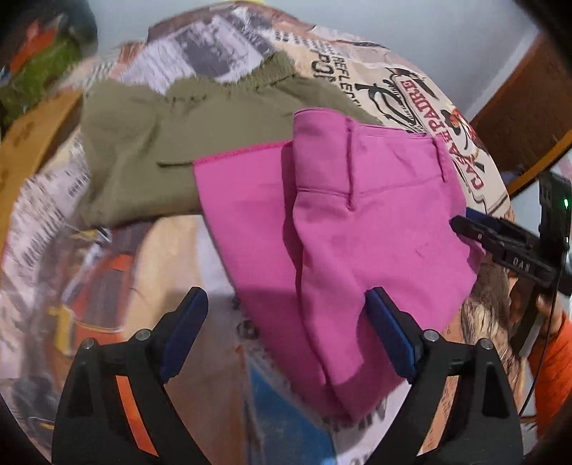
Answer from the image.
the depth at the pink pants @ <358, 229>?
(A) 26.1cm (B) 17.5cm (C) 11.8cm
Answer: (C)
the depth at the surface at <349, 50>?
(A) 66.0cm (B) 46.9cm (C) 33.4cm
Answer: (C)
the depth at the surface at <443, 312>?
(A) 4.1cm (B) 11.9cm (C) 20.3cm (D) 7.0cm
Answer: (B)
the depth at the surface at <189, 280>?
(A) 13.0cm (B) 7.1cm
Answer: (A)
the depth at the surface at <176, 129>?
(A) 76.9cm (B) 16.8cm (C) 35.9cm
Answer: (B)
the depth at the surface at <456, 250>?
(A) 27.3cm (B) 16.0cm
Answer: (B)
